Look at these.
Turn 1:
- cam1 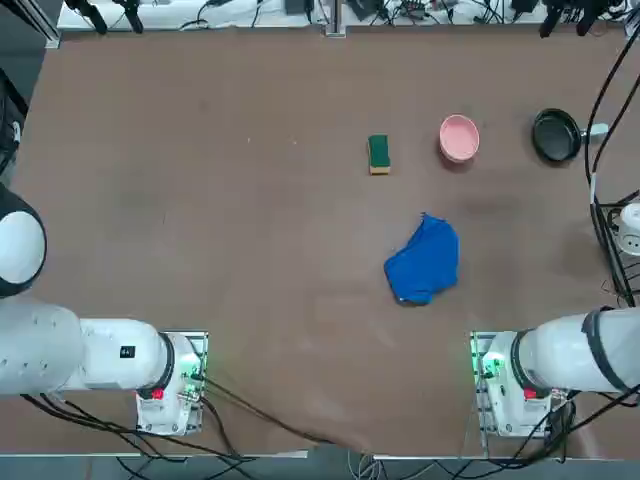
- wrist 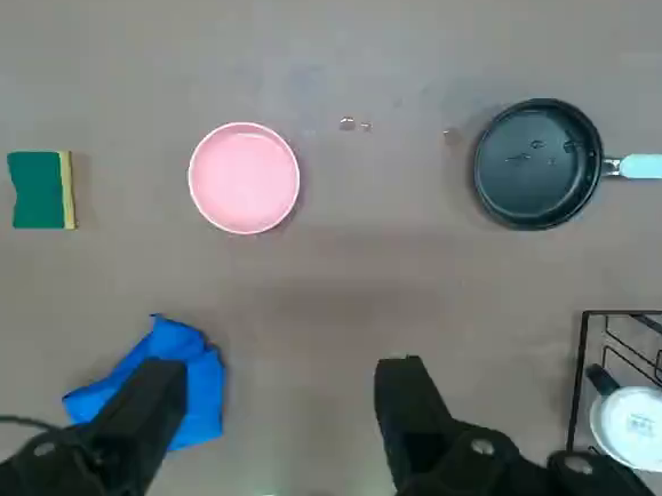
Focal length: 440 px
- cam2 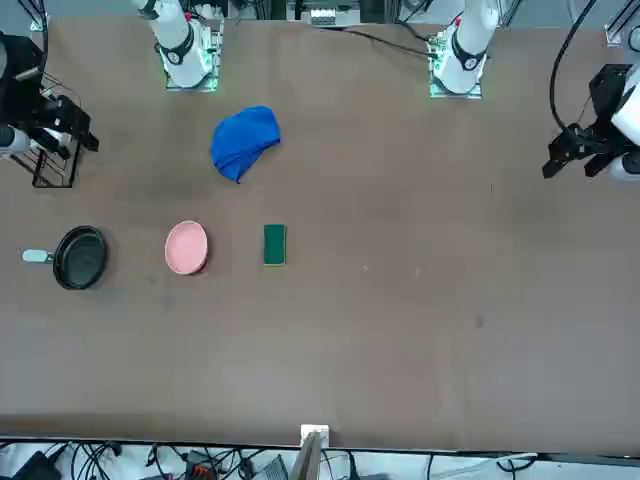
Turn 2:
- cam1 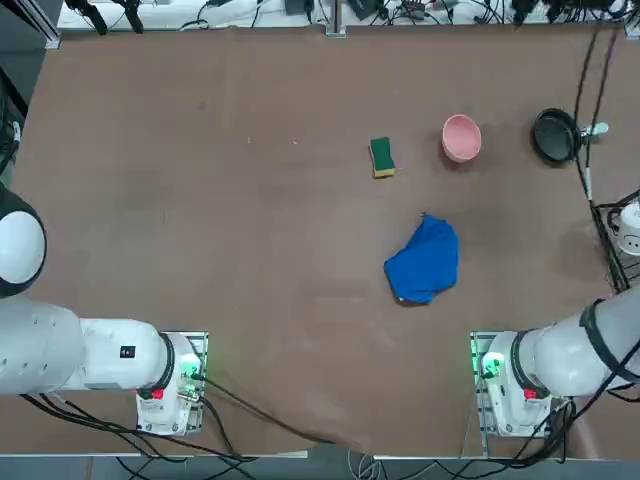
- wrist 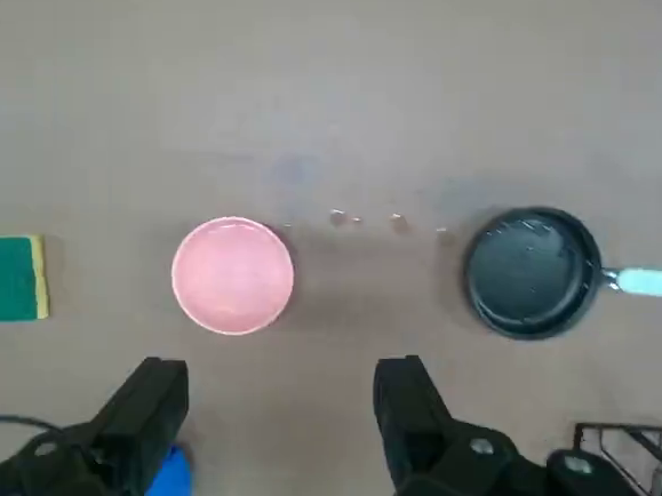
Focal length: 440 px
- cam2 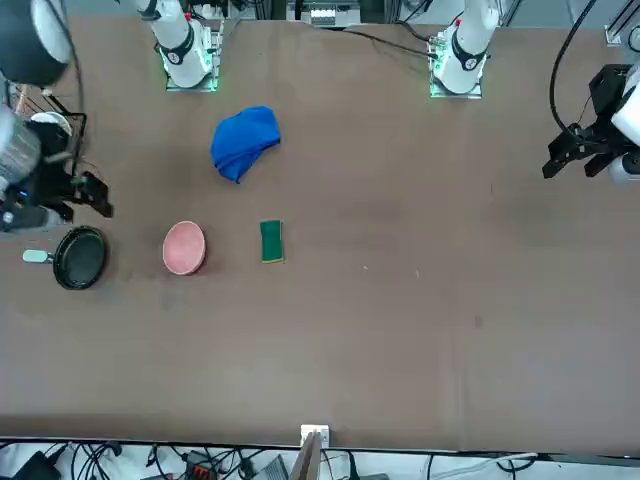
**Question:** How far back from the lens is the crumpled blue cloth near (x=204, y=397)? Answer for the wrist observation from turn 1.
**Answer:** ~23.6 inches

